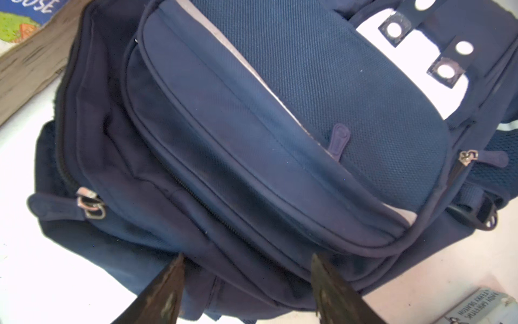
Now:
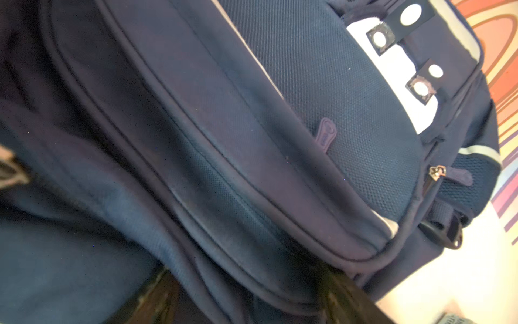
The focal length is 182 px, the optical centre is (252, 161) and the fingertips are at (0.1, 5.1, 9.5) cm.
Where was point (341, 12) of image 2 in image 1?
[349, 14]
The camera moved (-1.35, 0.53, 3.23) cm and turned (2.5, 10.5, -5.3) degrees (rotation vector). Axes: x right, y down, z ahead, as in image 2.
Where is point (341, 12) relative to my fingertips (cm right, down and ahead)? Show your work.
Match in image 1: (349, 14)
Lens distortion: small
With the camera's turn undone = (349, 14) rotated by (-2.5, -10.5, 5.3) degrees = (318, 44)
Disparity in y = 44 - 12 = 32 px
Pixels from centre = 44 - 161 = -117 px
Depth = (focal length * move down - pixels from centre * move ahead) / disparity = (182 * 0.53 - (-117) * 3.23) / 32 = (96.46 - (-377.91)) / 32 = 474.37 / 32 = 14.8 cm
Right of the camera: about 7.3 cm
Down from the camera: about -11.4 cm
From the fingertips = (right, down, depth) - fingertips = (7.3, -11.4, 14.8) - (0.1, 5.1, 9.5) = (7.2, -16.5, 5.3) cm
Is that point where the fingertips would close? no
